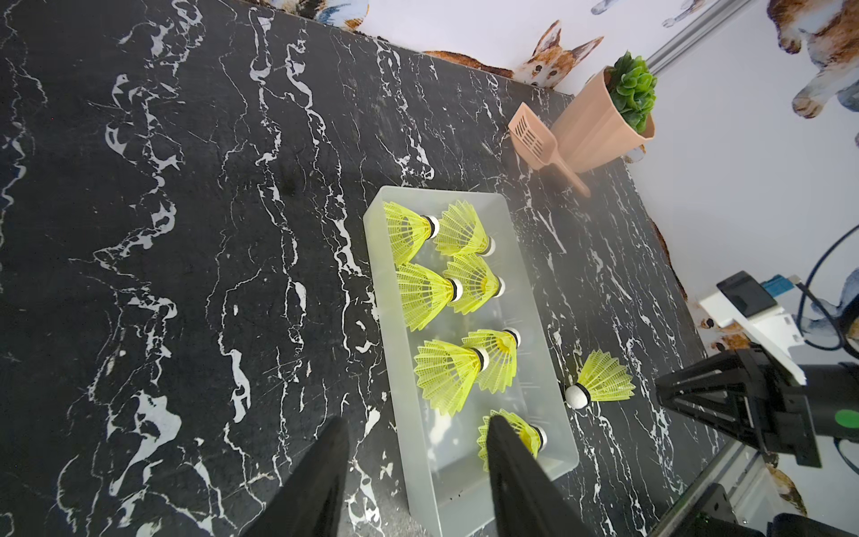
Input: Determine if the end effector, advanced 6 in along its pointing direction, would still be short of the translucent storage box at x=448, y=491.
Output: Nope.
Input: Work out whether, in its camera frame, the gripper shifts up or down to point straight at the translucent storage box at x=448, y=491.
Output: Down.
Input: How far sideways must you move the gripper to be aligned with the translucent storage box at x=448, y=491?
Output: Right: 1.1 in.
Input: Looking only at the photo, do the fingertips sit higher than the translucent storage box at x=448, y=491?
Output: Yep.
